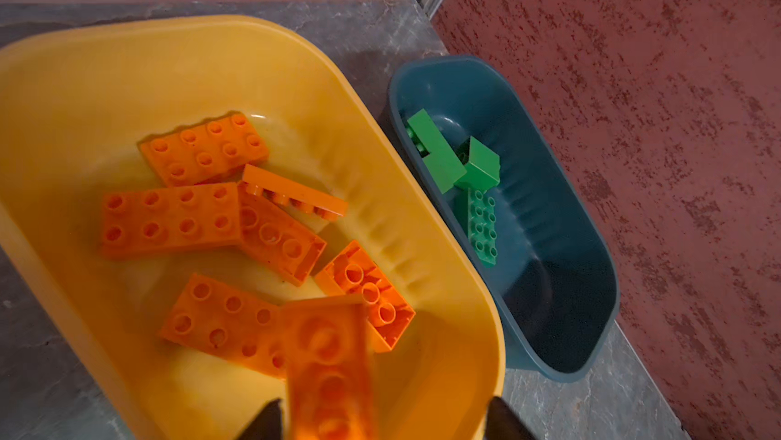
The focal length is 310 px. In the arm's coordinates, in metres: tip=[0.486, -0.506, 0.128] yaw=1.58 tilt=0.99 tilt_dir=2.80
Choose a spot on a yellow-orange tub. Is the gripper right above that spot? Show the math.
Yellow-orange tub: at (44, 87)
Going straight down, the gripper lands at: (295, 409)
Gap right in the image ≈ -0.129 m
Gap up in the image ≈ 0.112 m
Image right, in the arm's axes = (cos(yaw), sin(yaw)) = (cos(1.58), sin(1.58)) = (-0.009, 1.000)
Image up, in the arm's axes = (-sin(yaw), cos(yaw)) = (-1.000, -0.009)
Move = gap right · image right + gap up · image up = -0.129 · (-0.009, 1.000) + 0.112 · (-1.000, -0.009) = (-0.111, -0.130) m
New position = tip + move = (0.486, -0.506) + (-0.111, -0.130) = (0.375, -0.636) m
Length of the move = √((-0.111)² + (-0.130)²) = 0.171 m
Lined up (within 0.02 m)? 0.171 ≥ 0.02, so no
